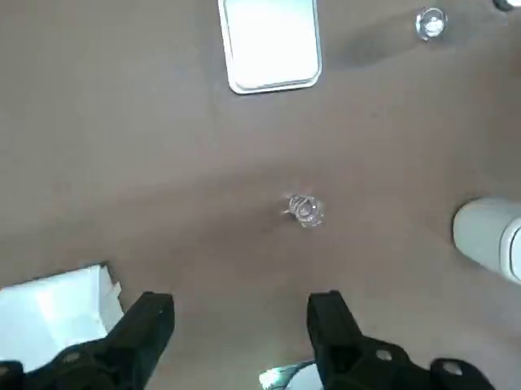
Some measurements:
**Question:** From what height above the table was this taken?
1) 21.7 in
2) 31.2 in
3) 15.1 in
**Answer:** 1) 21.7 in

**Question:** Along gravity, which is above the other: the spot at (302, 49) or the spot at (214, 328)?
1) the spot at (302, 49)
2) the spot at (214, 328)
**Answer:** 1) the spot at (302, 49)

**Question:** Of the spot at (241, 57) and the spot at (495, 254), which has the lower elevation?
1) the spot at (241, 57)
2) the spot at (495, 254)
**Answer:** 1) the spot at (241, 57)

